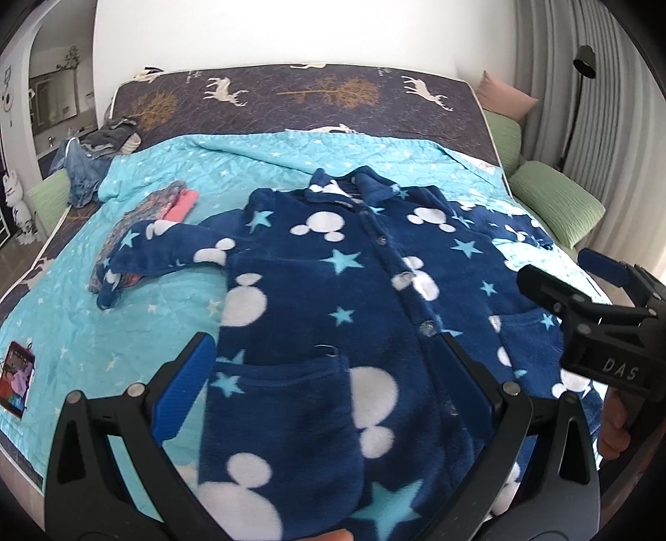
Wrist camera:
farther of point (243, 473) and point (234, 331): point (234, 331)
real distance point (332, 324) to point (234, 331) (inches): 3.5
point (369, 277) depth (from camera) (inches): 11.2
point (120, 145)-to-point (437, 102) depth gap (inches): 8.9
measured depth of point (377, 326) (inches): 8.9
